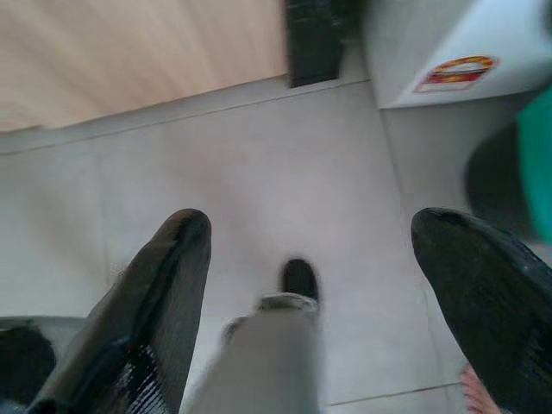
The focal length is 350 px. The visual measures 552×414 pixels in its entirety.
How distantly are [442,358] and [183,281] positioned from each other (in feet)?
2.167

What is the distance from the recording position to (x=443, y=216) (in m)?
0.087

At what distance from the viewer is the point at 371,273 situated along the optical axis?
620mm

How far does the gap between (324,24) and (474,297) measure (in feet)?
1.645

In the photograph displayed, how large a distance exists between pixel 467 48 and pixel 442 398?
0.554 metres

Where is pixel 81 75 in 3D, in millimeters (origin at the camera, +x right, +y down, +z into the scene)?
(-285, -185, 513)

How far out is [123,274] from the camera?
6.9 centimetres

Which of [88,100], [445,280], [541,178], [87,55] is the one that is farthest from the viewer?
[88,100]

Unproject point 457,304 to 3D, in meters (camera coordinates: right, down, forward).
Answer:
(0.043, 0.024, 0.080)

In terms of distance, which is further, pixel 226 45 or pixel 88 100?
pixel 88 100

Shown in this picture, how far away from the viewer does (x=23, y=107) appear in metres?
0.573

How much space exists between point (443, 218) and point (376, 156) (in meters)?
0.584

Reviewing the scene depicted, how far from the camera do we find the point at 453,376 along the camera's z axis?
1.948 feet

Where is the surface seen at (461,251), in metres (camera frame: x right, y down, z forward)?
(0.042, 0.011, 0.077)

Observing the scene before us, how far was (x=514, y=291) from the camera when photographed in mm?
62

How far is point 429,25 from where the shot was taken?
0.376 metres

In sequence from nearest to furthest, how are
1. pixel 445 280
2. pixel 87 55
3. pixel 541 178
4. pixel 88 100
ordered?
pixel 445 280, pixel 541 178, pixel 87 55, pixel 88 100

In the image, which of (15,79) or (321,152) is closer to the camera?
(15,79)

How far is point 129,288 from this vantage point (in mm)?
64

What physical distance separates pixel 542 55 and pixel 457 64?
0.318ft

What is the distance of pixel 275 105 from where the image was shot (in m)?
0.666

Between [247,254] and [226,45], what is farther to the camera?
[247,254]

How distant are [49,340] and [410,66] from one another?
0.511 metres
